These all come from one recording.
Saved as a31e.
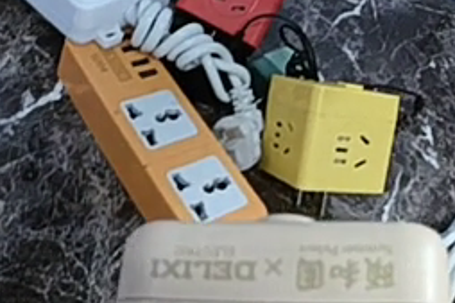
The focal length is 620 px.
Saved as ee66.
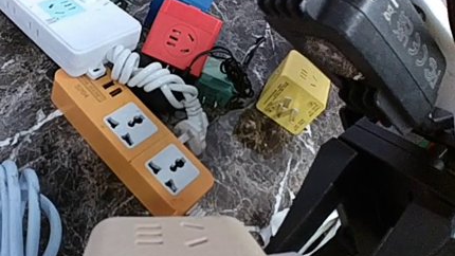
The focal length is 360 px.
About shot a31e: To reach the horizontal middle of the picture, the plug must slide left.
